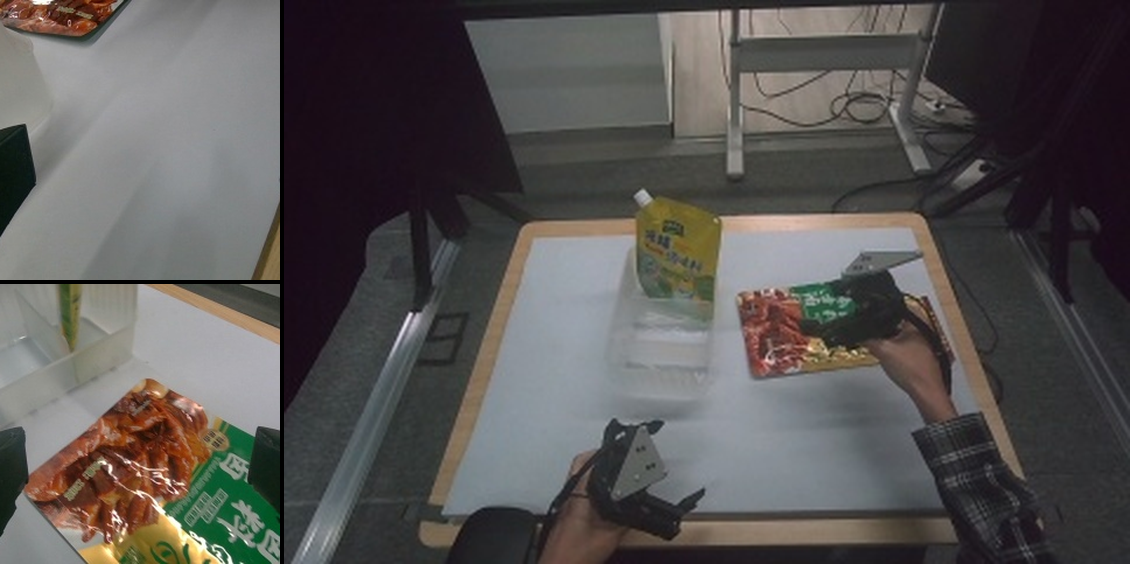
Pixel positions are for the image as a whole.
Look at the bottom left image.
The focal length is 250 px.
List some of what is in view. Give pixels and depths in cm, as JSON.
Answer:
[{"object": "foil packet", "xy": [150, 459], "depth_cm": 20.5}]

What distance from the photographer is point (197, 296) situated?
0.423 metres

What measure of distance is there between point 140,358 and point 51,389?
0.366ft

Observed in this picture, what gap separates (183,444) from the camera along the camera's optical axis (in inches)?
8.45

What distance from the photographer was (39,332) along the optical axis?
0.278 metres

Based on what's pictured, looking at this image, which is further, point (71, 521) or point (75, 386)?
point (75, 386)

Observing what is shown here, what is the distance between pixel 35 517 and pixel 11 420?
0.327 ft

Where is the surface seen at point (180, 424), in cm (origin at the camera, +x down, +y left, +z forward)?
(0.0, -3.5, 22.8)

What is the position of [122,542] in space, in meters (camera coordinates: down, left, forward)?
(0.080, 0.012, 0.171)

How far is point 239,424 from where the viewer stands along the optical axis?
241 millimetres

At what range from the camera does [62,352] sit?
247 mm

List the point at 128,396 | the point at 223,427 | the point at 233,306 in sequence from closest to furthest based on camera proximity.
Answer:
the point at 223,427
the point at 128,396
the point at 233,306

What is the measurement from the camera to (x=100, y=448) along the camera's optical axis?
0.214 m

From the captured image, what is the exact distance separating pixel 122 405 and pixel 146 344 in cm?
10.8

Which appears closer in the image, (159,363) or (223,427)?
(223,427)

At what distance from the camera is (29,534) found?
18.1 cm

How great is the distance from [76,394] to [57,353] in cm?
4.7

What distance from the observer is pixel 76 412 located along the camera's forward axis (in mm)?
249
